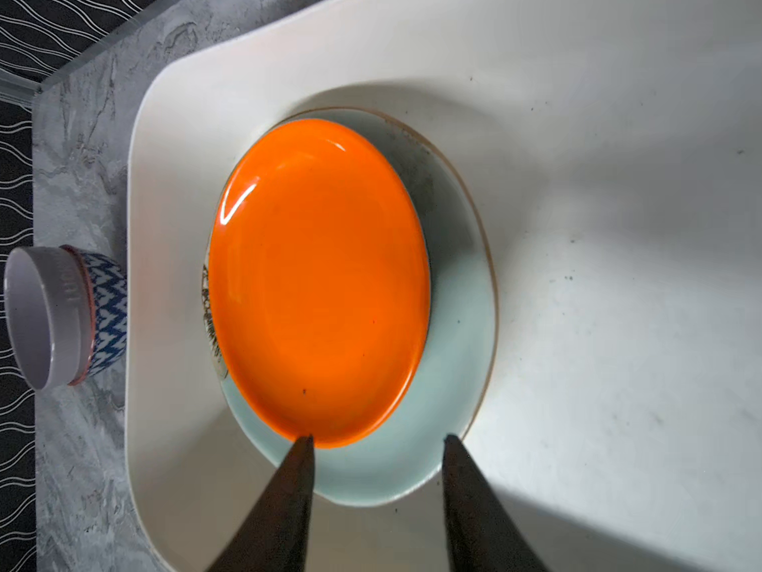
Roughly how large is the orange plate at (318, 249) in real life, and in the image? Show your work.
Real span ≈ 14.6 cm
Edge pixels: (314, 120), (323, 447)
Apparent span = √((323 − 314)² + (447 − 120)²) = 327 px
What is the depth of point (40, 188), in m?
0.49
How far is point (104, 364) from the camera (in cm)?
29.9
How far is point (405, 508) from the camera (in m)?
0.20
